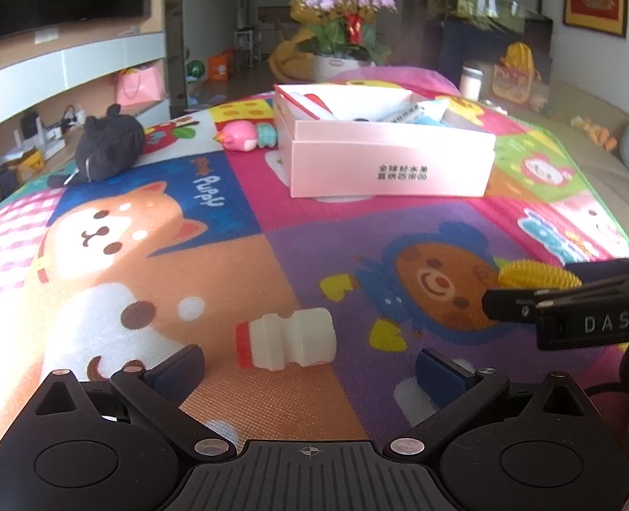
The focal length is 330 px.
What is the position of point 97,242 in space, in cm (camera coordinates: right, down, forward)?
(-17.7, -1.3, 22.9)

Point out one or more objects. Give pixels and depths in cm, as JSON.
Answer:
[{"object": "pink box", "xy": [390, 166], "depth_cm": 28.2}]

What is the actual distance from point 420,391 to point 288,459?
0.359 ft

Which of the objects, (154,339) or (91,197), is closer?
(154,339)

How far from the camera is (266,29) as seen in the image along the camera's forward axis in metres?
4.69

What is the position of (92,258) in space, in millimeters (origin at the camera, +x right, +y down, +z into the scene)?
(-170, 0, 214)

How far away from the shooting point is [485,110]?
0.61m

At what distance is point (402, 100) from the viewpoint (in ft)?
1.43

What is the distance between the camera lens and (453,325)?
181 millimetres

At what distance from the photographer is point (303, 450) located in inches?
2.30

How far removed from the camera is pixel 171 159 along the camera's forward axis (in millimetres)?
361

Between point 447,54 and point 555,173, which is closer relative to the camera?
point 555,173

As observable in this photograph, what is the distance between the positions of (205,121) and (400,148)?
32.0 centimetres

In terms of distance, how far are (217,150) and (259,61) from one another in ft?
17.09

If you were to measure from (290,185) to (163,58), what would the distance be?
2.38m

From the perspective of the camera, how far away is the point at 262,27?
184.81 inches

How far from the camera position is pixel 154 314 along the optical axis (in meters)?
0.18

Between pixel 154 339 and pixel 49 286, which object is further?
pixel 49 286
